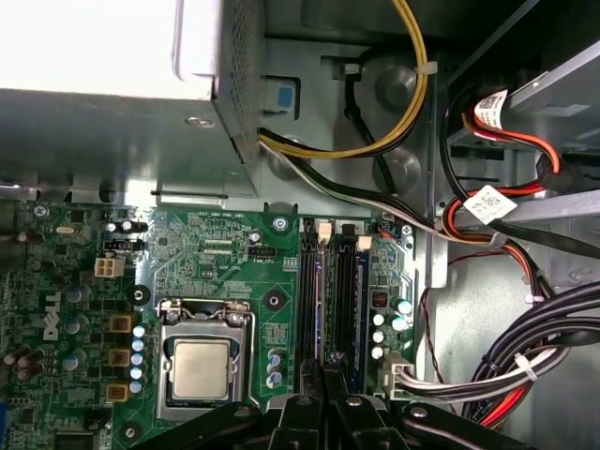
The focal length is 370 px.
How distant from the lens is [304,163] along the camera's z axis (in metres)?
0.204

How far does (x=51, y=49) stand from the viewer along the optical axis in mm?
69

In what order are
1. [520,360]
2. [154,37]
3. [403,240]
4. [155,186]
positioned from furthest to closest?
1. [403,240]
2. [155,186]
3. [520,360]
4. [154,37]

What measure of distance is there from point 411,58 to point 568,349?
17.9cm

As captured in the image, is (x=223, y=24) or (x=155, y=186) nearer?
(x=223, y=24)

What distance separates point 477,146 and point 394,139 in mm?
83

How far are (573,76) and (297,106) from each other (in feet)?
0.454

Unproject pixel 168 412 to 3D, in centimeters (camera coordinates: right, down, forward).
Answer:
(-7.0, 9.9, 19.9)

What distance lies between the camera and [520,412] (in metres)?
0.235

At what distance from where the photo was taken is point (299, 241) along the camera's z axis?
0.210 metres

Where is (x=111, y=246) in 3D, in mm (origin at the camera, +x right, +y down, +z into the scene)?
(-104, 9, 205)

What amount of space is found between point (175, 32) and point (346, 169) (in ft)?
0.537

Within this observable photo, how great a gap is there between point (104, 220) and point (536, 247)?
0.234 m

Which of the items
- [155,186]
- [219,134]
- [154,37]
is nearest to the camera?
[154,37]

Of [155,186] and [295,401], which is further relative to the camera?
[155,186]

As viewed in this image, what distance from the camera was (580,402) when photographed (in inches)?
9.32

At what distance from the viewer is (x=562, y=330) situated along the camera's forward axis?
0.156 m

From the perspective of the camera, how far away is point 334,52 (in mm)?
228

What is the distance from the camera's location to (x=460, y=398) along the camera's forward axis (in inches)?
6.55

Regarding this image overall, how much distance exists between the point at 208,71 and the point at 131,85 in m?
0.015

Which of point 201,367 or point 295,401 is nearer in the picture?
point 295,401

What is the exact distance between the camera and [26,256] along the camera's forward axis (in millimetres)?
203

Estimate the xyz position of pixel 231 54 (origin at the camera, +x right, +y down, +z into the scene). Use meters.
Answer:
(-0.016, -0.041, 0.086)
